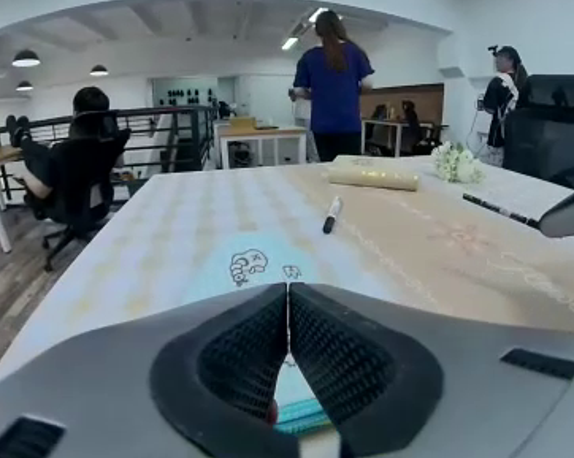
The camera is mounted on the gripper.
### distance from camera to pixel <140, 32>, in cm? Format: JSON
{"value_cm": 328.3}

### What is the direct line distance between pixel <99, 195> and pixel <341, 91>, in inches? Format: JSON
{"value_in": 67.8}

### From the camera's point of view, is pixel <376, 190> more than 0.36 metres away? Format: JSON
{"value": true}

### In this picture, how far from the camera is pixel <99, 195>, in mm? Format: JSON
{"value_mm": 1291}

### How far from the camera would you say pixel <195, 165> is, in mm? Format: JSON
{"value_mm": 2503}

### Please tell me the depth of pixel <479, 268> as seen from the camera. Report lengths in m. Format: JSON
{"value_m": 0.279}

